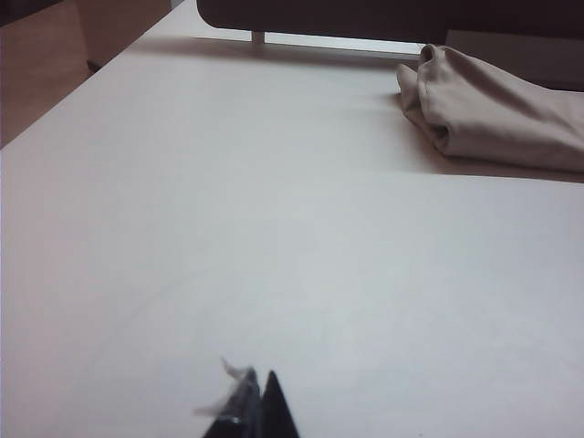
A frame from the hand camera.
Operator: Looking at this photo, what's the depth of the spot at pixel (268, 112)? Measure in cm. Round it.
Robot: roughly 50 cm
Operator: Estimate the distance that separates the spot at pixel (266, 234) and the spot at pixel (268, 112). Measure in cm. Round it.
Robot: roughly 23 cm
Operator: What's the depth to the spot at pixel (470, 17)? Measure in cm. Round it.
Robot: roughly 68 cm
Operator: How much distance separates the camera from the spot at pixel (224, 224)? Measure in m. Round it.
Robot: roughly 0.33 m
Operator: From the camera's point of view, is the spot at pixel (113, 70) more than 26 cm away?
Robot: yes
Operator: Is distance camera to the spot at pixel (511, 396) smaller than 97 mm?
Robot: no
